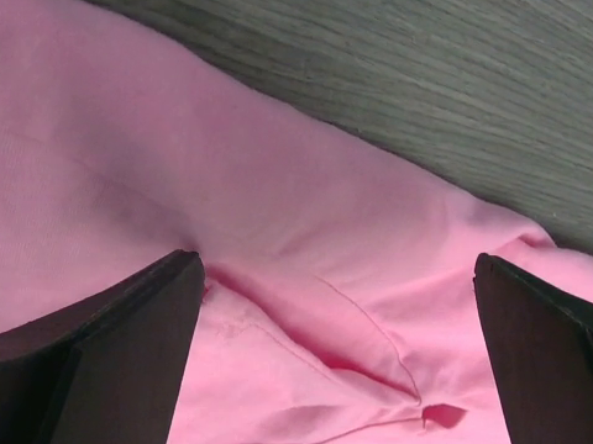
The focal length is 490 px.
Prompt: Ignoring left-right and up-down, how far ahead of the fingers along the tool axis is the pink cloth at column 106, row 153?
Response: 0.013 m.

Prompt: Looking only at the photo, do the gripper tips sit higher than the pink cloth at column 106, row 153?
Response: No.

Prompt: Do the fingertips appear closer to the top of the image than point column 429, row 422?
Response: Yes.

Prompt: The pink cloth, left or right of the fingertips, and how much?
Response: 0.062 m to the left.

